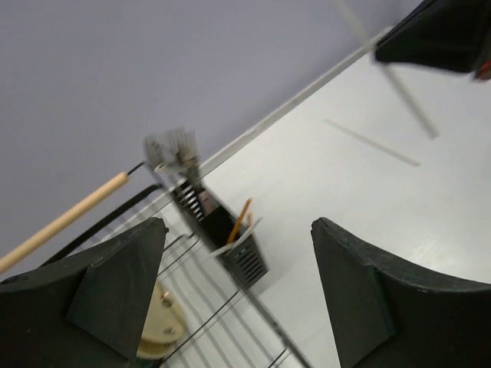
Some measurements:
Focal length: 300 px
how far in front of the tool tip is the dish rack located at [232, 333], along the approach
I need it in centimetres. 3.9
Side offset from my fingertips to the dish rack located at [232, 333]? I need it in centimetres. 1.8 to the left
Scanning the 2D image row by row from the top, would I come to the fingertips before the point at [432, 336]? yes
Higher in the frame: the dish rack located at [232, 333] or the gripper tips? the gripper tips
